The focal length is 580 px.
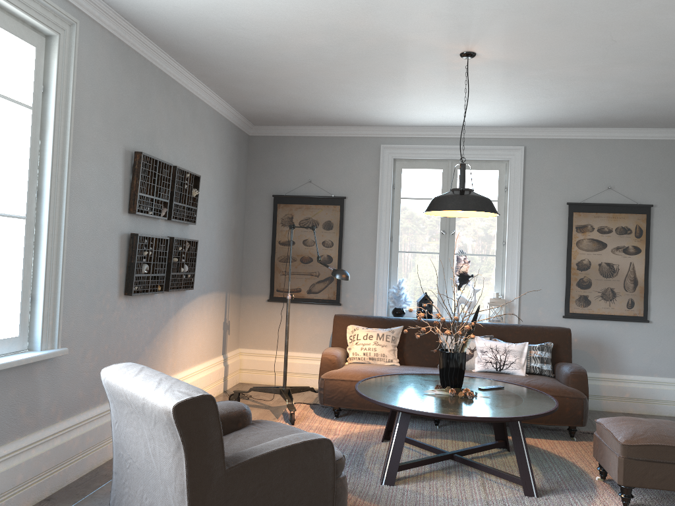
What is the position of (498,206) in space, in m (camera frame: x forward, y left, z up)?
(5.93, -1.63, 0.43)

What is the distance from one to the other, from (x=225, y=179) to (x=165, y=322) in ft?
5.68

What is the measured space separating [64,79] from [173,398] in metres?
1.96

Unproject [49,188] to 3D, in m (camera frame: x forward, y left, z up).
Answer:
(3.05, 1.50, 0.32)

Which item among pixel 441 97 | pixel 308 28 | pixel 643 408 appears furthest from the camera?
pixel 643 408

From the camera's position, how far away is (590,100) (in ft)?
15.8

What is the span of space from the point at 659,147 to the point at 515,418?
376 centimetres

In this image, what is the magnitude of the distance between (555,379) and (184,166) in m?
3.49

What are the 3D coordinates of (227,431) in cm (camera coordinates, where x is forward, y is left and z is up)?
(292, 55, -91)

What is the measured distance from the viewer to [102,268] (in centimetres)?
359

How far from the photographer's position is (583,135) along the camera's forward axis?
5.76m

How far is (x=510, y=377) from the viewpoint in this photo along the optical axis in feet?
15.5

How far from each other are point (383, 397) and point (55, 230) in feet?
6.92

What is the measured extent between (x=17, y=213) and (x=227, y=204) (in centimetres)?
274

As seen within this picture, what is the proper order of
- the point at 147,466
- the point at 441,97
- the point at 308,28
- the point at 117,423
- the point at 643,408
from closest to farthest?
the point at 147,466, the point at 117,423, the point at 308,28, the point at 441,97, the point at 643,408

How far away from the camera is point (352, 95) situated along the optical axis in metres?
4.96

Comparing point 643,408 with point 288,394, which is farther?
point 643,408

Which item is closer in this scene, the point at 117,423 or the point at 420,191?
the point at 117,423

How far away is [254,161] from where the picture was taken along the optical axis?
248 inches

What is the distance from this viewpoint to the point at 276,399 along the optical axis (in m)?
5.51

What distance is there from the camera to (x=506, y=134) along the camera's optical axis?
5.87 metres

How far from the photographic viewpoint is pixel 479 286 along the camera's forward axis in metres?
5.94
